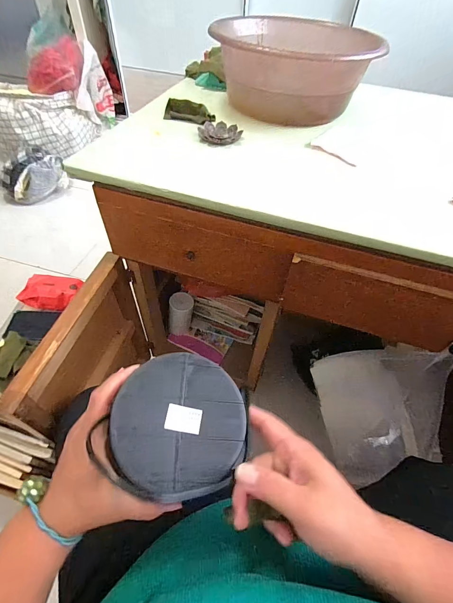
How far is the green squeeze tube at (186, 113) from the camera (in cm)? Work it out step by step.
Edges: (165, 108), (215, 116)
Physical span ≈ 9.1 cm
Span in the image = √((215 - 165)² + (116 - 108)²) = 51 px
Focal length ≈ 300 px
Depth = focal length · physical span / span in the image = 300 · 9.1 / 51 = 53.5 cm
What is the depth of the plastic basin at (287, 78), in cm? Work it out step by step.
Edges: (221, 48), (389, 48)
Physical span ≈ 31.9 cm
Span in the image = 389 - 221 = 168 px
Depth = focal length · physical span / span in the image = 300 · 31.9 / 168 = 57.0 cm
